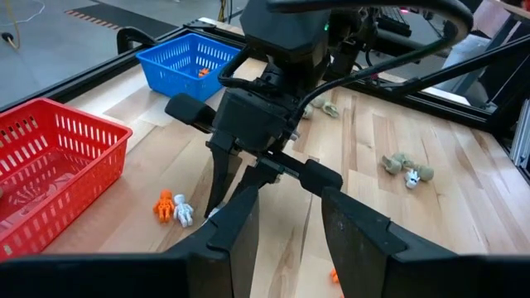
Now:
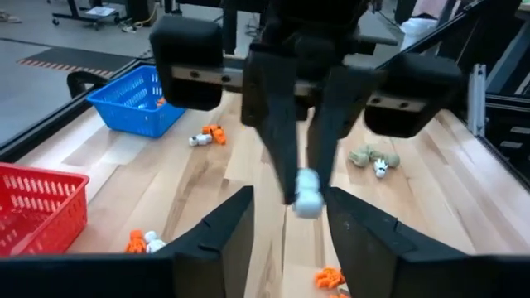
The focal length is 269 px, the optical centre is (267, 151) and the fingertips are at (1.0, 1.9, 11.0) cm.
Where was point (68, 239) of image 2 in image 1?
[103, 186]
